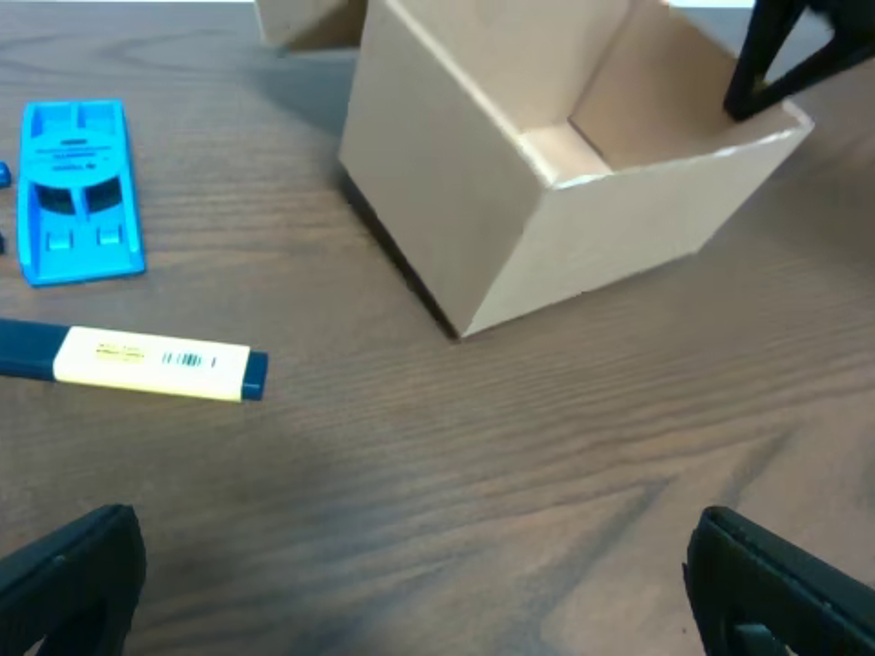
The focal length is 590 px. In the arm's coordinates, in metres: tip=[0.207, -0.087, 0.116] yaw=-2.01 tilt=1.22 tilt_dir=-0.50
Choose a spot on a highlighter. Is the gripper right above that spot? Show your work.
Highlighter: at (28, 348)
Spot straight below the gripper: below the image
Gap right in the image ≈ -0.138 m
Gap up in the image ≈ 0.114 m
Image right, in the arm's axes = (cos(yaw), sin(yaw)) = (cos(-2.01), sin(-2.01)) = (-0.425, -0.905)
Image up, in the arm's axes = (-sin(yaw), cos(yaw)) = (0.905, -0.425)
Move = gap right * image right + gap up * image up = -0.138 * (-0.425, -0.905) + 0.114 * (0.905, -0.425) = (0.162, 0.076) m
Target = tip + move = (0.207, -0.087) + (0.162, 0.076) = (0.369, -0.011) m
Distance to move = sqrt(0.162^2 + 0.076^2) = 0.179 m
Lined up (within 0.02 m)? 0.179 >= 0.02, so no
